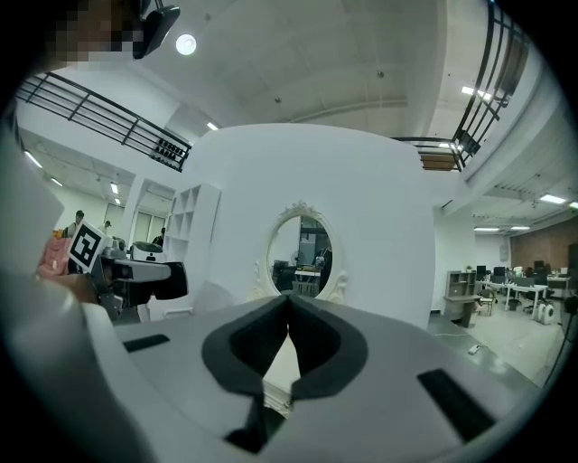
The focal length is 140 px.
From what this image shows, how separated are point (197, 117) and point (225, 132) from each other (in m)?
3.425

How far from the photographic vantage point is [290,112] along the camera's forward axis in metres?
4.006

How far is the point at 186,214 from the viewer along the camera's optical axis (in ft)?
4.496

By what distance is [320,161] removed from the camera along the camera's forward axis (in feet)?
3.212

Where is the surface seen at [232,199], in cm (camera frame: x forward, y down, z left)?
(136.4, -32.3, 59.8)

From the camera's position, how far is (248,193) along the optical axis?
4.137ft

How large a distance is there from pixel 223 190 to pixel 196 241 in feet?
2.168

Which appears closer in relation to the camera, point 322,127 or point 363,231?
point 363,231

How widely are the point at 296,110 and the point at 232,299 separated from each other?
5.668 meters

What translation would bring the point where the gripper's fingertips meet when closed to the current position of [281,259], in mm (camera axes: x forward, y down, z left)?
(848, 161, 49)

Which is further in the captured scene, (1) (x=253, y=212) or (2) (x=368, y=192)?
(1) (x=253, y=212)

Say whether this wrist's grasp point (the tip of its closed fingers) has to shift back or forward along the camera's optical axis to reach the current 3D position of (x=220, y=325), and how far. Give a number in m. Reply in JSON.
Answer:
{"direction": "back", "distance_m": 0.044}

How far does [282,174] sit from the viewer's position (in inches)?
44.18

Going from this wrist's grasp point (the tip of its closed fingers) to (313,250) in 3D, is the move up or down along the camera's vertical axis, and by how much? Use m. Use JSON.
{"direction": "down", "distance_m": 0.076}

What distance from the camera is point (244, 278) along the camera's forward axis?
3.520ft

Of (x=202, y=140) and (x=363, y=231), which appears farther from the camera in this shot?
(x=202, y=140)

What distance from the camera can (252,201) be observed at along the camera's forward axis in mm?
1217

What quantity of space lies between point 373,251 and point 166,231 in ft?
8.208

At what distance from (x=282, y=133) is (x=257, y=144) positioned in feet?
1.050

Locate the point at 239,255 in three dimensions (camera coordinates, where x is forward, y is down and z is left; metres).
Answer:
(1.151, 0.225, 0.435)

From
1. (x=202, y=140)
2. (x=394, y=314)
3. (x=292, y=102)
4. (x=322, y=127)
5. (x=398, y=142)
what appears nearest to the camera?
(x=394, y=314)

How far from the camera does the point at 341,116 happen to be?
3843 millimetres

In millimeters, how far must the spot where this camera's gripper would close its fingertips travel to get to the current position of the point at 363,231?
783

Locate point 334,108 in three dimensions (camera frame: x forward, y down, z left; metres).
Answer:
(3.609, -4.159, -1.551)

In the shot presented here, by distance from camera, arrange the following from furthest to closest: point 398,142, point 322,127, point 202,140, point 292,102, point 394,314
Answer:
point 292,102 → point 202,140 → point 322,127 → point 398,142 → point 394,314

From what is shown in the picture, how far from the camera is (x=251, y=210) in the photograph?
119.5 cm

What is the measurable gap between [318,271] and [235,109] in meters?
6.129
